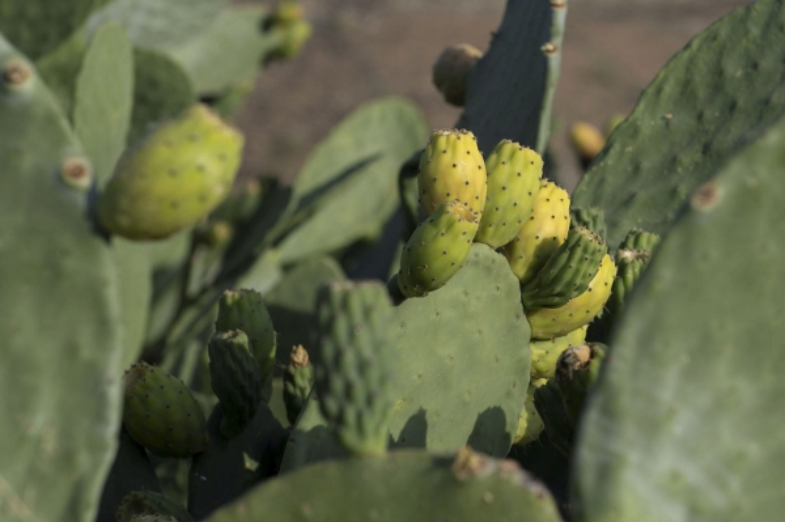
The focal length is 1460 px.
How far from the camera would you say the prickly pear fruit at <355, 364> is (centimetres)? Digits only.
65.3
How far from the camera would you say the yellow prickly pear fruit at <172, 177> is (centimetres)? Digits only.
63.4
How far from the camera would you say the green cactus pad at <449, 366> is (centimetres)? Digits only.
81.9
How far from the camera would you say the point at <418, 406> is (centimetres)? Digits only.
80.7
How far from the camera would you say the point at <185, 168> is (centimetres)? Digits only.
63.3
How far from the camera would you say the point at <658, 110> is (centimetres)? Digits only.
105.5
